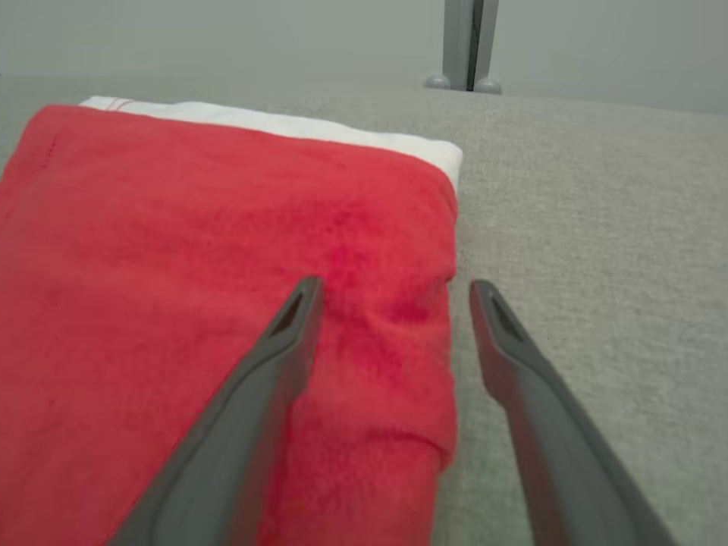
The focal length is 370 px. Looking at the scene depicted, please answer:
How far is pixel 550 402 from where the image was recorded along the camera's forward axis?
0.216ft

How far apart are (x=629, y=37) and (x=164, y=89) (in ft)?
1.599

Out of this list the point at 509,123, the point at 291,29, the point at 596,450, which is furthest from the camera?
the point at 291,29

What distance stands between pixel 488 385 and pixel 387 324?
0.029 m

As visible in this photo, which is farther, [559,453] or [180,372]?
[180,372]

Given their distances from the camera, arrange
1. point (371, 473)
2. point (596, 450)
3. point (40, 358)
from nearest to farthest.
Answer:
point (596, 450)
point (371, 473)
point (40, 358)

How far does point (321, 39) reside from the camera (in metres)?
0.518

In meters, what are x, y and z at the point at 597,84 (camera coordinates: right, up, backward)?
(0.298, 0.243, -0.439)

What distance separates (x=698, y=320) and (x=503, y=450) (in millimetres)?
85

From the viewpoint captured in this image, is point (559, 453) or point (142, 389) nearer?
point (559, 453)

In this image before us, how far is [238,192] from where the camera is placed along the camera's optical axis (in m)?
0.118

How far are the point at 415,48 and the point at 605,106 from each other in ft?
1.112

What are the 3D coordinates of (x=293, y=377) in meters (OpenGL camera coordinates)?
(-0.015, -0.023, -0.084)

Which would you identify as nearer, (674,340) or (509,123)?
(674,340)

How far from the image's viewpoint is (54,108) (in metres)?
0.145

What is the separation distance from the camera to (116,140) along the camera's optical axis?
0.433 feet

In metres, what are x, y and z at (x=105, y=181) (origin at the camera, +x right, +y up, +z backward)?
(-0.080, 0.028, -0.120)

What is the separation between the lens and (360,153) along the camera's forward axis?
0.126m

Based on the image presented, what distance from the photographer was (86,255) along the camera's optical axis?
0.356 ft

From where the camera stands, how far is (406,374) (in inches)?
3.55

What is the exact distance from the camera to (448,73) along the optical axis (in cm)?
49.6

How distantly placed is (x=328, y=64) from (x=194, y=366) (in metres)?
0.554

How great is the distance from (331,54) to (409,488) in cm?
57.9
